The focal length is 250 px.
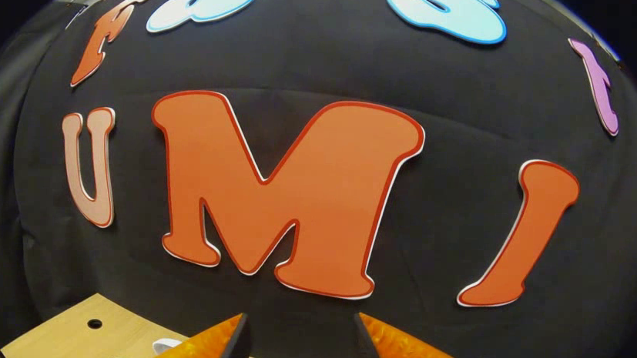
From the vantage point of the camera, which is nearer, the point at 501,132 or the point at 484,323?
the point at 501,132

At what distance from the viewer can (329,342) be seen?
0.344 metres

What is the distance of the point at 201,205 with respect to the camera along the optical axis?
295 mm

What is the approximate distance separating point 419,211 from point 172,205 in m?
0.325

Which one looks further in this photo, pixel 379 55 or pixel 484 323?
pixel 484 323

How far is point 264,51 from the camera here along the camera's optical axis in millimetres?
249

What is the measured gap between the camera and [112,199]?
32.3cm

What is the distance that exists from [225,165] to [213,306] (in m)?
0.294

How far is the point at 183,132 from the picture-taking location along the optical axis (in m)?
0.272

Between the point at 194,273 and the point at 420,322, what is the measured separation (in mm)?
387

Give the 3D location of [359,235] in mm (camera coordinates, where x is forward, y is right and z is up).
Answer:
(282, 49, -75)

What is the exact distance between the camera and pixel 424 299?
0.989ft

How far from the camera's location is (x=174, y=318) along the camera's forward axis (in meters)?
0.394

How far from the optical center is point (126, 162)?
0.981 feet

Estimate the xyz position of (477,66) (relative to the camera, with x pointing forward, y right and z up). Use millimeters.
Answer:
(225, 195, 166)

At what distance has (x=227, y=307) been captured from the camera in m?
0.349

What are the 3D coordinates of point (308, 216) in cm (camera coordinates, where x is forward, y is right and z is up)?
(28.1, -1.1, -4.9)

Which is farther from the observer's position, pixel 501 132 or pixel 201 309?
pixel 201 309

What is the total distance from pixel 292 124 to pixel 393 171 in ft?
0.405

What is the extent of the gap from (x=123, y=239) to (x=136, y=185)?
150mm

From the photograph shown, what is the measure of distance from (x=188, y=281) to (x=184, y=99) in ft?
1.082
